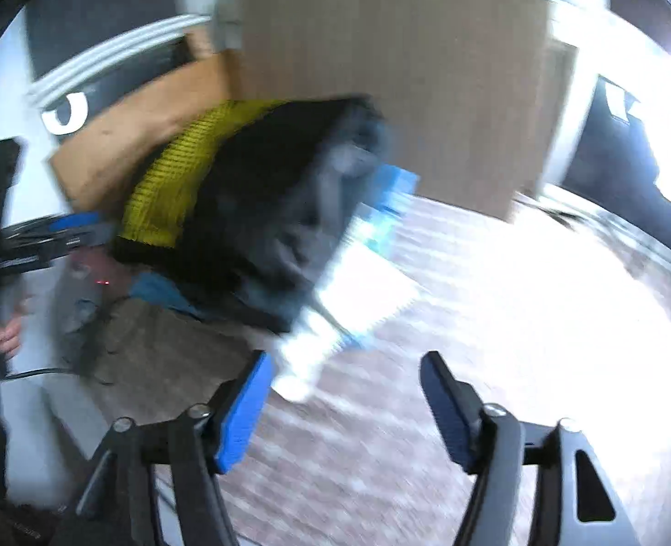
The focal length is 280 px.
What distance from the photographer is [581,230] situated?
39.3 centimetres

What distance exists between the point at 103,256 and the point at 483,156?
62.5cm

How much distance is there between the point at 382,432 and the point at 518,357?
0.594 ft

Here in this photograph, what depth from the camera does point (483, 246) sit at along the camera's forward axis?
14.87 inches

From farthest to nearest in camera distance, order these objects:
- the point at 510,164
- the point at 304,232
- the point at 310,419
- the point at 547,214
1. the point at 547,214
2. the point at 510,164
3. the point at 310,419
4. the point at 304,232

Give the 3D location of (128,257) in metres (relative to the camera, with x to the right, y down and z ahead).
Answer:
(-0.186, -0.015, 0.205)

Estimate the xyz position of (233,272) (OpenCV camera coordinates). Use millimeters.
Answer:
(-62, 0, 164)

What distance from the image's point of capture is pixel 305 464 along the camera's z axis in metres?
0.228

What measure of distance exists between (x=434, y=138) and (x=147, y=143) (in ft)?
1.533

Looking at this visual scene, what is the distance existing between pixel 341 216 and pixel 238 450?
0.187 metres

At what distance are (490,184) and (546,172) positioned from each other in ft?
0.590

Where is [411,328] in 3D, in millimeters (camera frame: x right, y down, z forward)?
(86, 63, 310)

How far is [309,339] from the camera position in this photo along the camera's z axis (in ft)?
0.641

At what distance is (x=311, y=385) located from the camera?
0.278 m

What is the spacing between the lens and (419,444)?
0.759ft

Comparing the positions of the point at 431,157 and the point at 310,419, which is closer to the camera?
the point at 310,419

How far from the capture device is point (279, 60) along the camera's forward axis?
37.6cm

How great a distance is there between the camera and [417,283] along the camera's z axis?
1.138 feet

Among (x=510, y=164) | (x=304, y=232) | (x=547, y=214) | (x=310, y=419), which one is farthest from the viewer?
(x=547, y=214)

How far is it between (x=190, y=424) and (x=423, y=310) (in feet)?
0.976

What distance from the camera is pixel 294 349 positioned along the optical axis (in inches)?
7.48

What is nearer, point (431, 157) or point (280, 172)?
point (280, 172)

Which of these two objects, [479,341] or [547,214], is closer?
[479,341]
